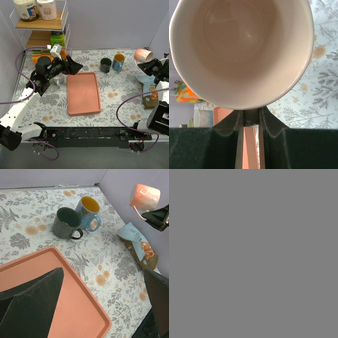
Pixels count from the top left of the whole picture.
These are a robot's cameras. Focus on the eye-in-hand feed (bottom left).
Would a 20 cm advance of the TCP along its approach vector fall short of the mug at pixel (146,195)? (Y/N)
Y
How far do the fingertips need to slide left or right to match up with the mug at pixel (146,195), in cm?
right: 14.1
